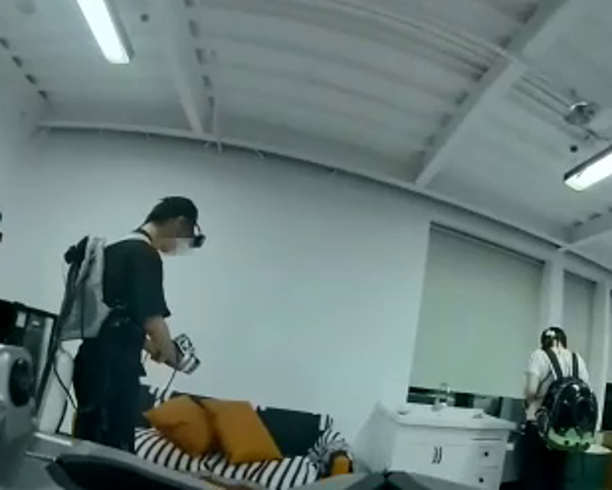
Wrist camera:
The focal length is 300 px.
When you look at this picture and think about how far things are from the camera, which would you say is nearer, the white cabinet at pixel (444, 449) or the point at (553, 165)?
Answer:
The white cabinet at pixel (444, 449).
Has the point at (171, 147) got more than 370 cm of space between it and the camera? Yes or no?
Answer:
No.
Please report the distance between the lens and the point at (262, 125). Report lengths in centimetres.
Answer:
264.5 cm.
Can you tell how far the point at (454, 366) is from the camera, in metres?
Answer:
2.324 m.
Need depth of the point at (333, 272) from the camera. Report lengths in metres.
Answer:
2.447 m.
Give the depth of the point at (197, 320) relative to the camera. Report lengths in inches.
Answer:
90.0 in.
